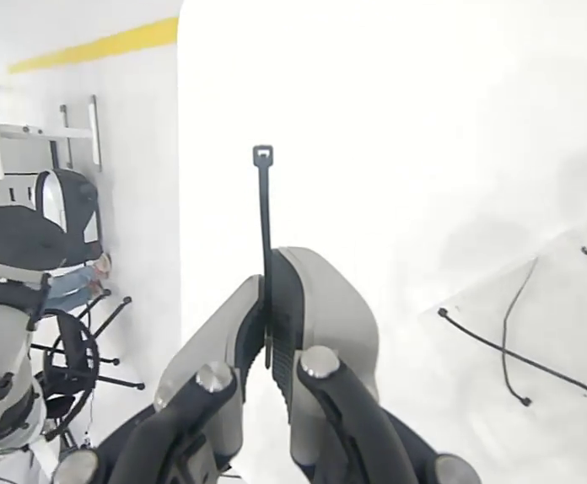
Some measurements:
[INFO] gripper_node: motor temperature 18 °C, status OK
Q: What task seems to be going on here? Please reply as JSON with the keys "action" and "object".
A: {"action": "holding or picking up", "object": "black zip tie"}
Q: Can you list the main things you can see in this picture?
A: I can see a gripper, black zip ties, a white table, chairs, part of a person and a yellow line on the floor.
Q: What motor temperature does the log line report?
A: The log line reports a motor temperature of 18 °C.
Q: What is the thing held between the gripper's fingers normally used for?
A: It is a zip tie, normally used for bundling cables or fastening things together.
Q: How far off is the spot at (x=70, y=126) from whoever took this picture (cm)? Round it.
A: The estimated depth of the spot at (x=70, y=126) from the camera is 290 centimetres.
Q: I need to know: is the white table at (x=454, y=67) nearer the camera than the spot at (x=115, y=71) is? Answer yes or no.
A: Yes.
